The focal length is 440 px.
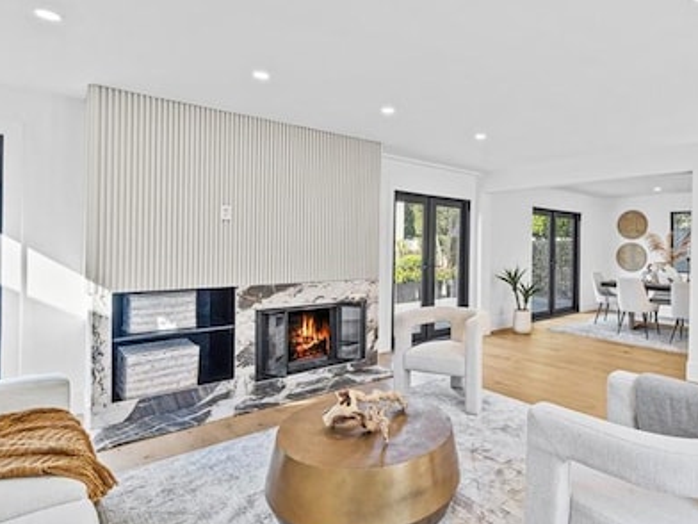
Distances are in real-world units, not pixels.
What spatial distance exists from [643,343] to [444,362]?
3.82 meters

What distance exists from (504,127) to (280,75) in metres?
2.07

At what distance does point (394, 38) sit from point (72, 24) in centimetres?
164

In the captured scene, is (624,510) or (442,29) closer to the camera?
(624,510)

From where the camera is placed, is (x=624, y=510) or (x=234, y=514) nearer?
(x=624, y=510)

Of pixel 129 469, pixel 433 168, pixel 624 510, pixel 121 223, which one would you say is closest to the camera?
pixel 624 510

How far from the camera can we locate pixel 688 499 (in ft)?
4.79

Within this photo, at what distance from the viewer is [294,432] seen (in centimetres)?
235

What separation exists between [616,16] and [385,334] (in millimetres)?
4350

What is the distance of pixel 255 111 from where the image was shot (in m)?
3.99

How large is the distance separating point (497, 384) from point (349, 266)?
193cm

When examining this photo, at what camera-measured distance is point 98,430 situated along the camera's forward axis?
356 centimetres

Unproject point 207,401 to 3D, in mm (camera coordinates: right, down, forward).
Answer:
(-1083, 1125, 4006)

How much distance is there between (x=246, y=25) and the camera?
2350mm

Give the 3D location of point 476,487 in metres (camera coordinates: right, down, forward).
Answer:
(0.72, 1.24, 2.42)

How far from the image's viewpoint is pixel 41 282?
383 cm

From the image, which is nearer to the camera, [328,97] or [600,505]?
[600,505]

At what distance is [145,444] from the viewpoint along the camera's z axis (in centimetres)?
336

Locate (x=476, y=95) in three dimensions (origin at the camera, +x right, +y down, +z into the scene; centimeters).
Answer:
(96, -123, 308)

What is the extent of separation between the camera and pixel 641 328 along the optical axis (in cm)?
638

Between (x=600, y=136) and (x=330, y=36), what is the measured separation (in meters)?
3.04

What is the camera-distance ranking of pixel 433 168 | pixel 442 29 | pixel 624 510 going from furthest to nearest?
pixel 433 168 → pixel 442 29 → pixel 624 510

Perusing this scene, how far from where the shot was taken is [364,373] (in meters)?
4.67
